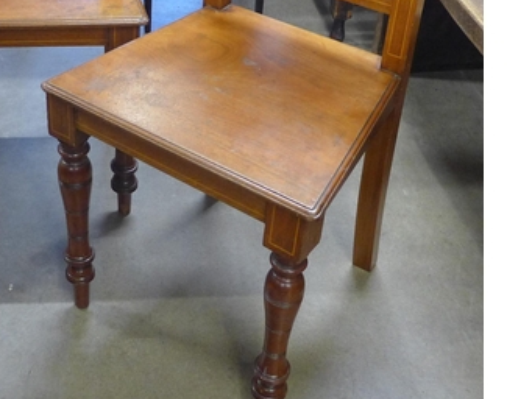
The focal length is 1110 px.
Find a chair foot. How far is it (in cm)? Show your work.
Pixel: (77, 217)
Endpoints: (74, 145), (81, 307)
Size in pixels = √((81 − 74)² + (307 − 145)²) = 162 px
Actual size ≈ 25.8 cm
Depth = focal length × actual size ÷ size in pixels = 1110 × 25.8 ÷ 162 = 176.8 cm
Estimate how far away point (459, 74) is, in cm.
255.4
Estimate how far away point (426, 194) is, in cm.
215.3
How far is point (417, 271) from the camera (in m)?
1.971
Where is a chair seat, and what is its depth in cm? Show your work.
Pixel: (237, 106)
Endpoints: (47, 81), (375, 122)
Size in pixels = √((375 − 47)² + (122 − 81)²) = 331 px
Actual size ≈ 49.4 cm
Depth = focal length × actual size ÷ size in pixels = 1110 × 49.4 ÷ 331 = 165.7 cm
